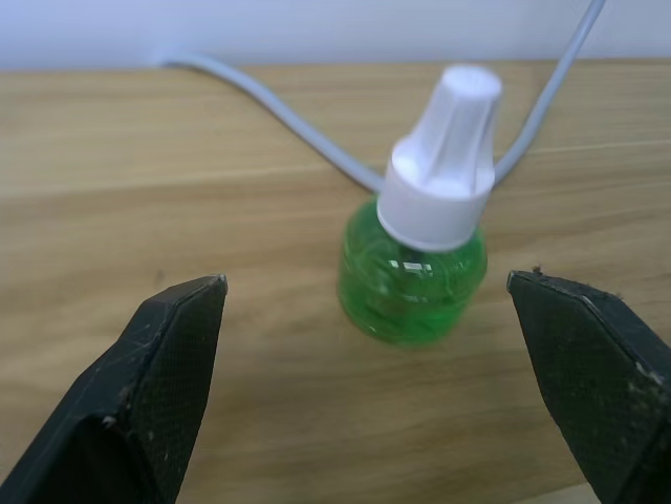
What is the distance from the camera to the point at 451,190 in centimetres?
9.6

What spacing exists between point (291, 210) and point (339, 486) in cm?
10.9

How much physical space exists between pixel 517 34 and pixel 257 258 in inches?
9.39

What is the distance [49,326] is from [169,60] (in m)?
0.180

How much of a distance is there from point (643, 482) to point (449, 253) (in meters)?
0.064

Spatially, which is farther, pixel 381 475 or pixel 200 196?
pixel 200 196

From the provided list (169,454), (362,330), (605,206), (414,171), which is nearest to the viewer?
(169,454)

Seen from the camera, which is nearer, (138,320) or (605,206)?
(138,320)

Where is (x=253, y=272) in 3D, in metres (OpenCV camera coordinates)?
(-0.029, 0.008, 0.157)

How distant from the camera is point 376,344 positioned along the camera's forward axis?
137 millimetres

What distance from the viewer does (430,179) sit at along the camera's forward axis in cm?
9.6

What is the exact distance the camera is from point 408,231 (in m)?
0.107

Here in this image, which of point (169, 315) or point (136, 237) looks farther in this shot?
point (136, 237)

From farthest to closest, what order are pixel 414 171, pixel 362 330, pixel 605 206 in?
pixel 605 206, pixel 362 330, pixel 414 171

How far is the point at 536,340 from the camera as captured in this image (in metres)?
0.089

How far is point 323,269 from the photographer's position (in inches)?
6.21

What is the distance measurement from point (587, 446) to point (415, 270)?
5.6 cm

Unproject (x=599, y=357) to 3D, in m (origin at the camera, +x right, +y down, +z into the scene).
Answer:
(0.045, 0.018, 0.068)

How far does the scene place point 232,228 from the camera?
0.171 metres

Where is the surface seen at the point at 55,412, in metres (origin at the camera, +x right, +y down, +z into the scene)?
(-0.038, 0.022, 0.057)

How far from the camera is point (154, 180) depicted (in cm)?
18.5

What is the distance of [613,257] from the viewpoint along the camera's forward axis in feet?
0.564

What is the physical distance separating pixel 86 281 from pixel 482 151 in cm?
13.9
